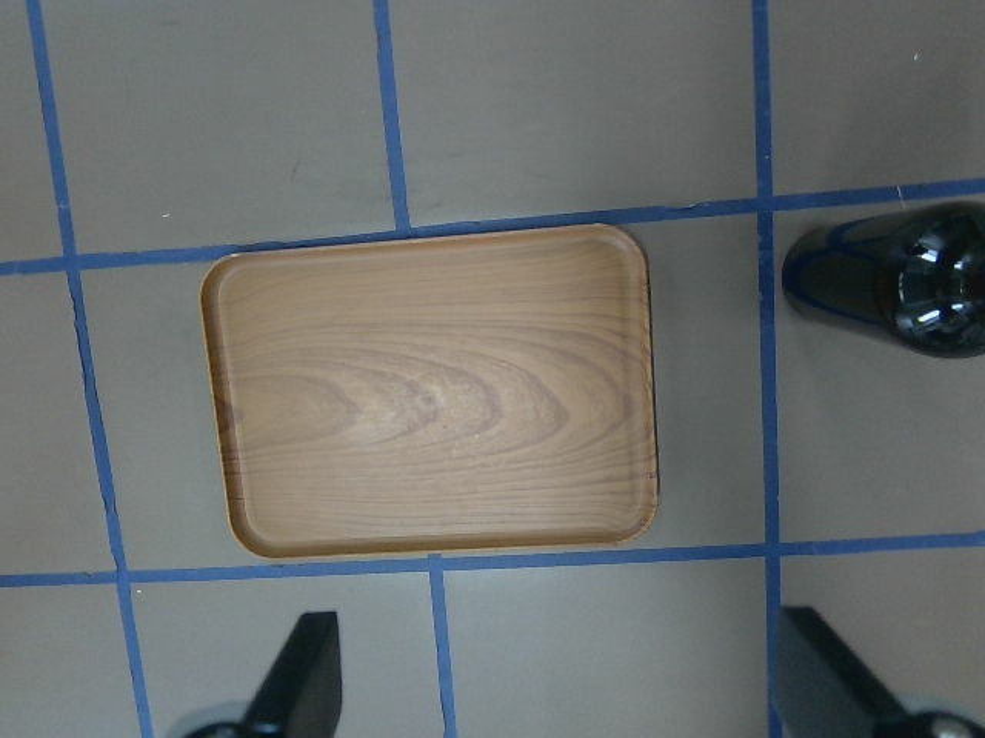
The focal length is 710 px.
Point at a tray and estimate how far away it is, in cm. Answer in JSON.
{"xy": [431, 394], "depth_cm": 50.6}
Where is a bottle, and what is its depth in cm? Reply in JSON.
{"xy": [910, 275], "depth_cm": 32.1}
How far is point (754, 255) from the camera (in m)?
0.48
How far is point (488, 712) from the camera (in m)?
0.54
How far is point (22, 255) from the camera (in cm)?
51.4
